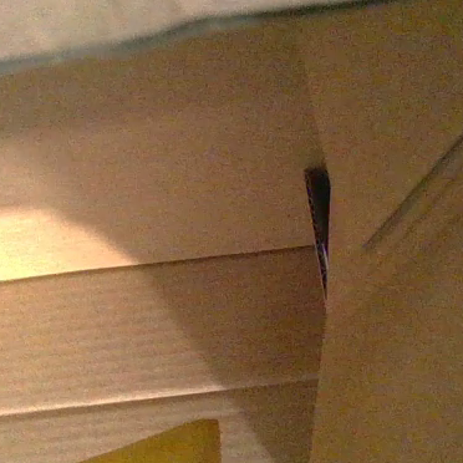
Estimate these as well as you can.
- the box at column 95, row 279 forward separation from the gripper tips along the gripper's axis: 83 millimetres
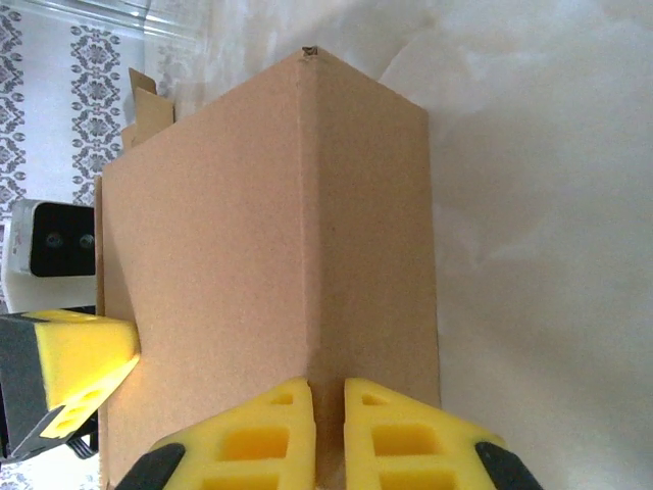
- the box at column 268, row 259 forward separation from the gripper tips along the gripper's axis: 22 millimetres
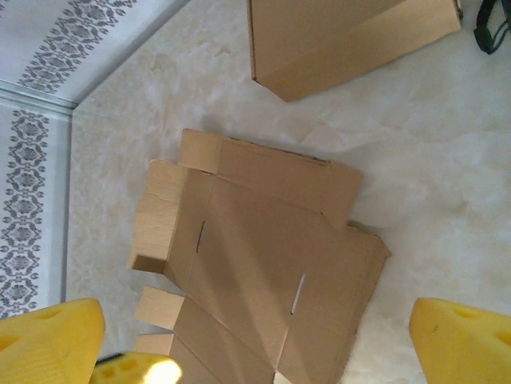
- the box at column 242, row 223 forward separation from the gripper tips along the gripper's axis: 221 millimetres
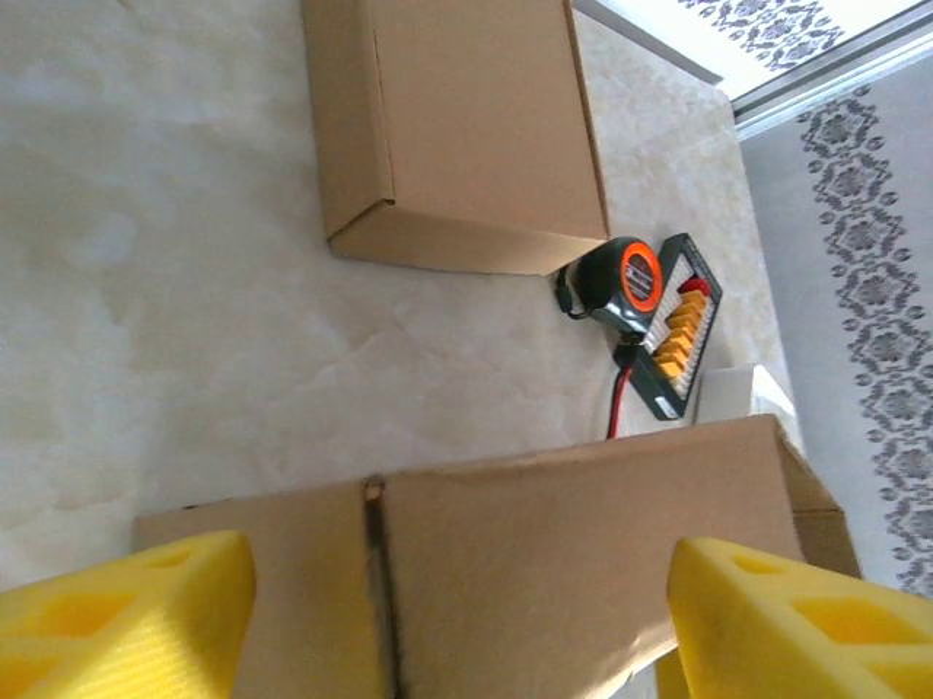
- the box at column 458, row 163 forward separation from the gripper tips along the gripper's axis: 195 millimetres
